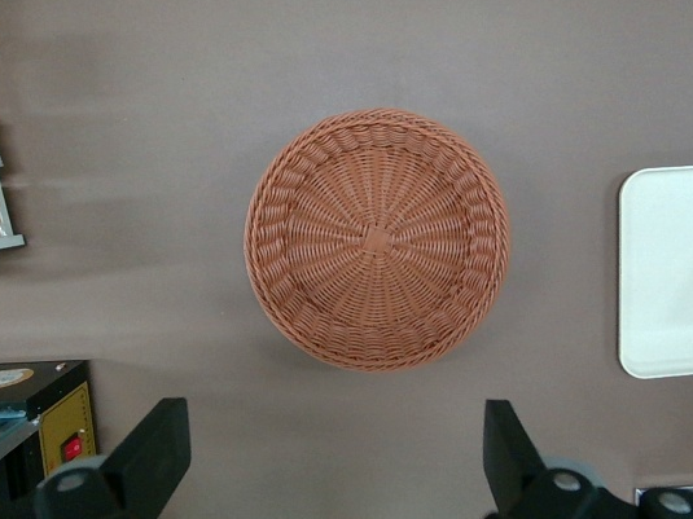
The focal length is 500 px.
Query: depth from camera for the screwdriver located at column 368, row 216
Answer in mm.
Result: There isn't a screwdriver in this view.
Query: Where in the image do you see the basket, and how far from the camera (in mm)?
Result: column 377, row 241, 598mm
